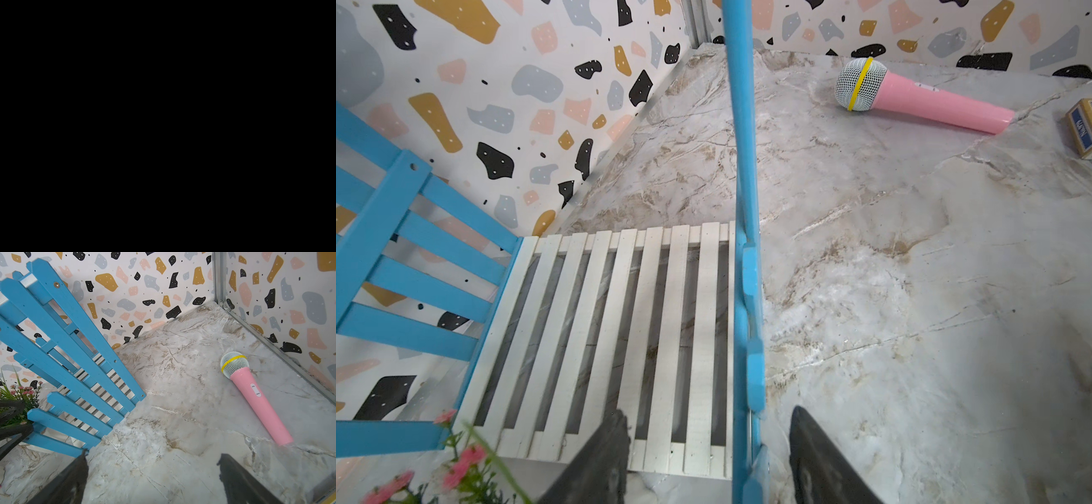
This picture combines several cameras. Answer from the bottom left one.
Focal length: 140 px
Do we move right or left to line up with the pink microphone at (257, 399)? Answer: Right!
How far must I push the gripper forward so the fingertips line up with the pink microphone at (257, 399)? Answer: About 15.0 centimeters.
